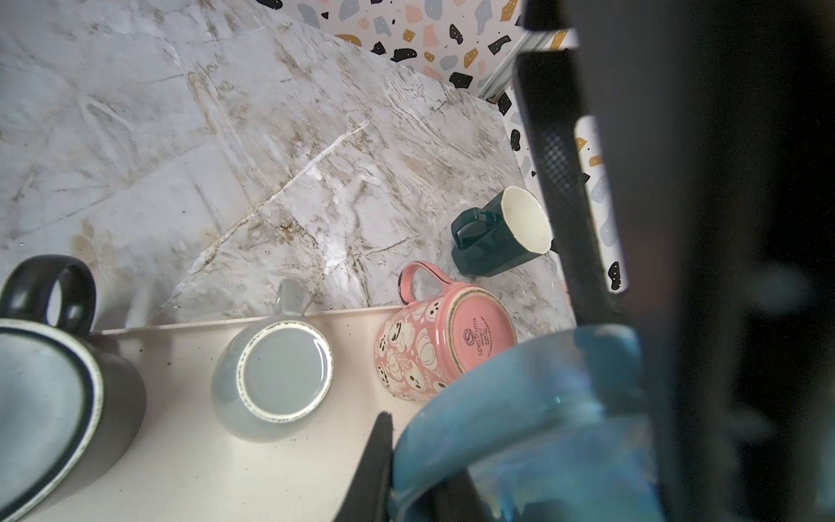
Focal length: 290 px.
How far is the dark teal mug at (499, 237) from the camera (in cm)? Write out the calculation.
Actual size ≈ 7.6 cm
Opposite edges: (484, 206), (514, 266)
Apparent size = √((514 - 484)² + (266 - 206)²) = 67 px
Depth = focal length × actual size / apparent size = 290 × 7.6 / 67 = 32.9 cm
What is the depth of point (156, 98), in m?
0.29
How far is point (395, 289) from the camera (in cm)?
35.0
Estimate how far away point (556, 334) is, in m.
0.06
